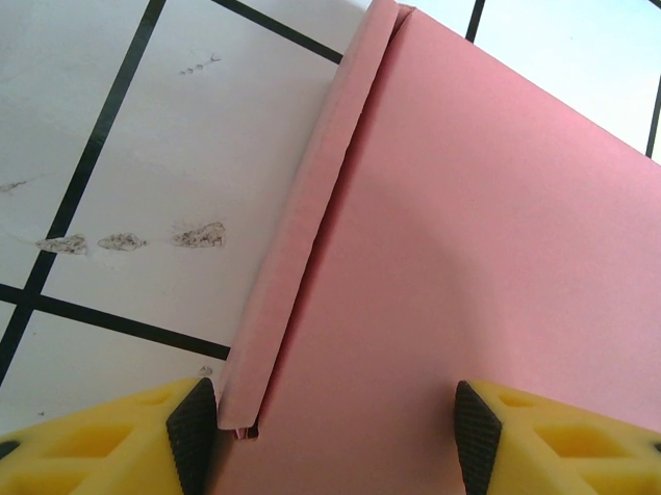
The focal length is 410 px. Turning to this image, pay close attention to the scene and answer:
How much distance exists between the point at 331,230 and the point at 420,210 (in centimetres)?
2.2

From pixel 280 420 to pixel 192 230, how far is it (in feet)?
0.202

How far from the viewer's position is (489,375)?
0.098 meters

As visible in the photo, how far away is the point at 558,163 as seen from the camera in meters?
0.109

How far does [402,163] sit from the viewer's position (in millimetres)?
93

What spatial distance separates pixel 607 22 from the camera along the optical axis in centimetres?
17.8

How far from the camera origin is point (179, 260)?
11.6 cm

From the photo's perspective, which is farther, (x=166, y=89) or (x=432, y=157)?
(x=166, y=89)

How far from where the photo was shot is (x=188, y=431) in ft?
0.261

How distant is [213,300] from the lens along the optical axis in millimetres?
118

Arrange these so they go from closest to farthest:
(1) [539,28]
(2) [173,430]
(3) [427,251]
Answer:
(2) [173,430] < (3) [427,251] < (1) [539,28]

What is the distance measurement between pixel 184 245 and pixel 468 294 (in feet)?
0.254

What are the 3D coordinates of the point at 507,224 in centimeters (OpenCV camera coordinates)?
(4.4, -0.6, 10.2)

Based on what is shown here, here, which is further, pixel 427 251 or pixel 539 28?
pixel 539 28

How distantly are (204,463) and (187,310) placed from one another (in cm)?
4.2

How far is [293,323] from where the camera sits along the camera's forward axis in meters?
0.083

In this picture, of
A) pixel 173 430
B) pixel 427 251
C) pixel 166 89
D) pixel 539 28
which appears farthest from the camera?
pixel 539 28

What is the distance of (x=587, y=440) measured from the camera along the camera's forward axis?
0.069m

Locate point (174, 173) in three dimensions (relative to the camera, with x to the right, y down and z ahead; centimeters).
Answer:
(-4.5, -2.1, 11.7)

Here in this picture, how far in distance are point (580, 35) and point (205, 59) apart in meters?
0.155

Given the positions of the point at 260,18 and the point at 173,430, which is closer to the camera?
the point at 173,430

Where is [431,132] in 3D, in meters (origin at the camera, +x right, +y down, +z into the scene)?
(0.024, -0.027, 0.097)
